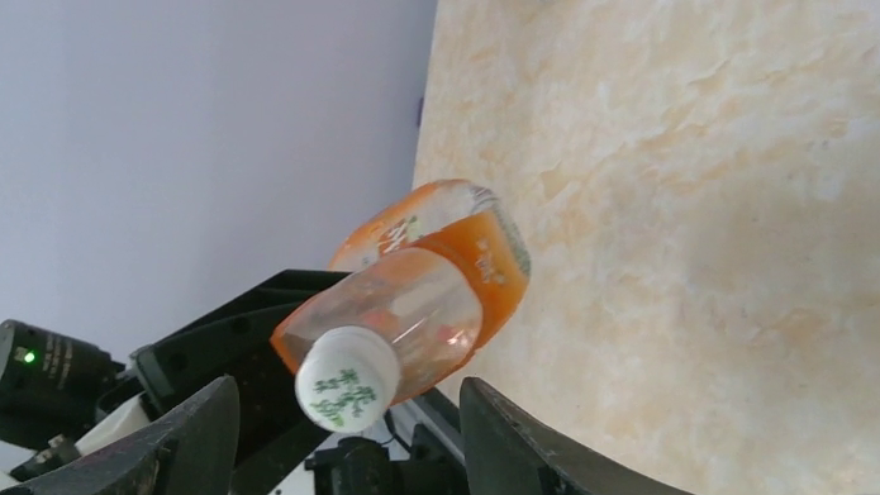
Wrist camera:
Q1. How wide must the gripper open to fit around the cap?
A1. 1.2 inches.

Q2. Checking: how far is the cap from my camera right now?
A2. 6.5 inches.

